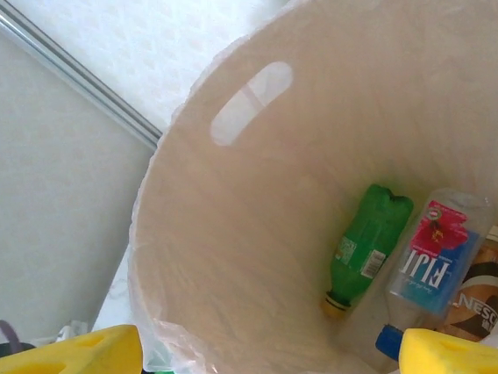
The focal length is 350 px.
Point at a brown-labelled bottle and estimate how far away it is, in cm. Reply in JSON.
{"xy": [480, 297], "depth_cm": 31.5}
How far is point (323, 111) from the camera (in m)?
0.318
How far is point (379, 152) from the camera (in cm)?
36.0
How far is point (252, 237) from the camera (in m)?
0.330
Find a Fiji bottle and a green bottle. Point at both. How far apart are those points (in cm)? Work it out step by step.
Fiji bottle: pixel (431, 262), depth ~ 29.6 cm
Green bottle: pixel (367, 244), depth ~ 37.7 cm
Gap across the image ~ 3.3 cm
Depth gap = 37.7 - 29.6 = 8.1 cm
Total distance = sqrt(gap across the image**2 + depth gap**2) = sqrt(3.3**2 + 8.1**2) = 8.7 cm
